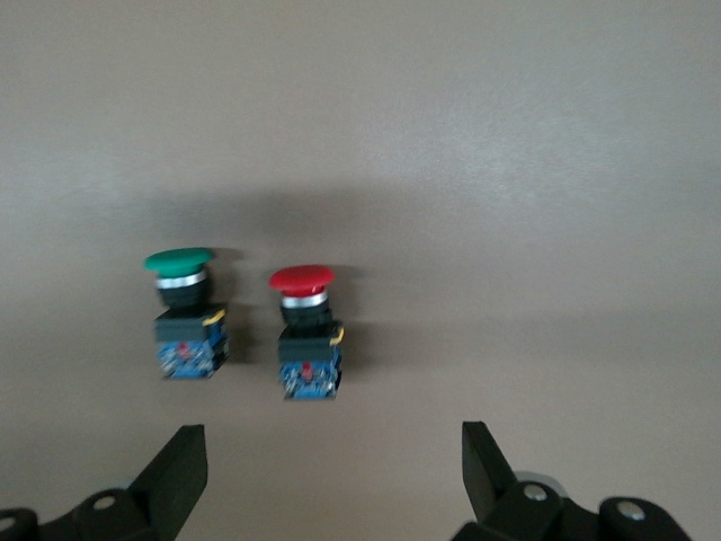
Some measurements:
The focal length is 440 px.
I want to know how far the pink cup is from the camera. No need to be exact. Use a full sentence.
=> There isn't a pink cup in this view.
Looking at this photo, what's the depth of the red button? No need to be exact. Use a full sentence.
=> Seen from the camera, the red button lies at a depth of 26 cm.
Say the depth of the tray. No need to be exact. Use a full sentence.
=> I can't see the tray here.
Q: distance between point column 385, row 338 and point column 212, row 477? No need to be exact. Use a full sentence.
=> The estimated distance from point column 212, row 477 to point column 385, row 338 is 17 cm.
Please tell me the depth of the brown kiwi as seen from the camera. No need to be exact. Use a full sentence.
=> I don't see a brown kiwi.
